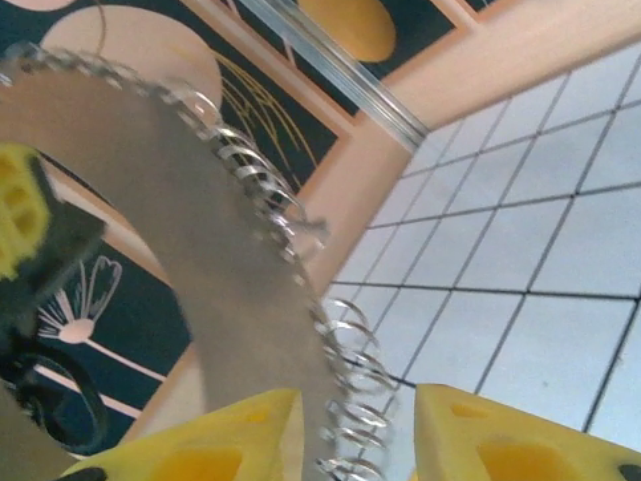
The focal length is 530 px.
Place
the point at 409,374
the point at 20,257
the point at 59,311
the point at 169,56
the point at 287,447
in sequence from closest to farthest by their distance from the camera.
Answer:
the point at 287,447 → the point at 20,257 → the point at 409,374 → the point at 59,311 → the point at 169,56

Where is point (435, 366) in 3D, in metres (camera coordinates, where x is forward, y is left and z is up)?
(0.450, -0.100, -0.108)

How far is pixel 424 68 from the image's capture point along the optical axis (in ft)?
2.514

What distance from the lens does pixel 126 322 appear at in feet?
2.417

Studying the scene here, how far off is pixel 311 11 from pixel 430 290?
508 millimetres

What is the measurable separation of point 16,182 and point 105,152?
3.5cm

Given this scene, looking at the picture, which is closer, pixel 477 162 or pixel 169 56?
pixel 477 162

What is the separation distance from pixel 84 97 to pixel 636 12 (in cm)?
54.3

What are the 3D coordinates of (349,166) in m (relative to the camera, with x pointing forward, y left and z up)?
(0.870, -0.049, 0.123)

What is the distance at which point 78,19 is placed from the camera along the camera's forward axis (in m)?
0.738

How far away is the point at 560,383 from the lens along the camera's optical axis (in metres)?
0.328

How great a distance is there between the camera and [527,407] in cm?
33.9

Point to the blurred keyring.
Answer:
(162, 227)

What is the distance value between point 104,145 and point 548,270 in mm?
344

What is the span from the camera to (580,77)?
55.1 centimetres

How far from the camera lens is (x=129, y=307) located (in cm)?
73.9

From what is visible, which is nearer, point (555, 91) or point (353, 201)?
point (555, 91)

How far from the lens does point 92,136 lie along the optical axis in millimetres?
179
